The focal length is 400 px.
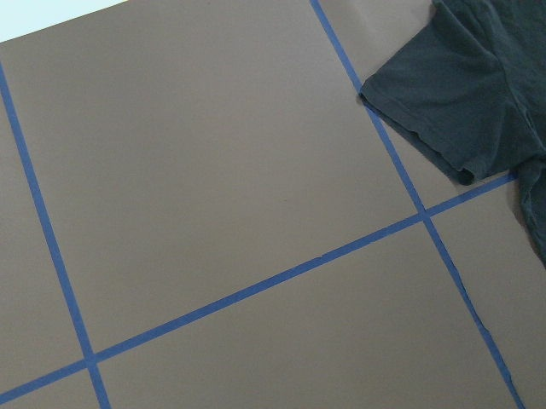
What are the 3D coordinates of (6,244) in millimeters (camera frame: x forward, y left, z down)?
(437, 295, 41)

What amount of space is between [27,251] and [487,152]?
0.543 meters

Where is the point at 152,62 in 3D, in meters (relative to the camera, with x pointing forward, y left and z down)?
(0.492, 0.150, -0.179)

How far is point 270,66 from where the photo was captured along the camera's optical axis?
19.63 inches

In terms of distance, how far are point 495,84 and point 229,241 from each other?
1.267 feet

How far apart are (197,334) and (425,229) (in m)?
0.283

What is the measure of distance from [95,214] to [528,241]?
1.647 feet

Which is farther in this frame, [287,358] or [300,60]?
[300,60]

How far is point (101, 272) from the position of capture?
435 millimetres

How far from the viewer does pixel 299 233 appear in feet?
1.490

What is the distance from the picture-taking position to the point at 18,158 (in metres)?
0.458

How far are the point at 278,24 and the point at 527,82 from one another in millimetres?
327

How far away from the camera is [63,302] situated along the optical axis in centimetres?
42.6

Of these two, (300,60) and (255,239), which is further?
(300,60)

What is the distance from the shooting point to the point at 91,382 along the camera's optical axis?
0.411m

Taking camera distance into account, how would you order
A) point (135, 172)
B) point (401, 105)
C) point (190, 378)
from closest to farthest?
1. point (190, 378)
2. point (135, 172)
3. point (401, 105)

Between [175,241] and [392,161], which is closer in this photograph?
[175,241]

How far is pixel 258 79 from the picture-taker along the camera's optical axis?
19.43 inches

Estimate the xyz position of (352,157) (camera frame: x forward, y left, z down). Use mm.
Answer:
(477, -95, -60)

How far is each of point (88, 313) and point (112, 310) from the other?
2.5 cm

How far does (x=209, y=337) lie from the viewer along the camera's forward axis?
1.395 feet

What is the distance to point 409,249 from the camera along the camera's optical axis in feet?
1.497

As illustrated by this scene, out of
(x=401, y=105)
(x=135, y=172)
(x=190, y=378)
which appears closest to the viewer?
(x=190, y=378)
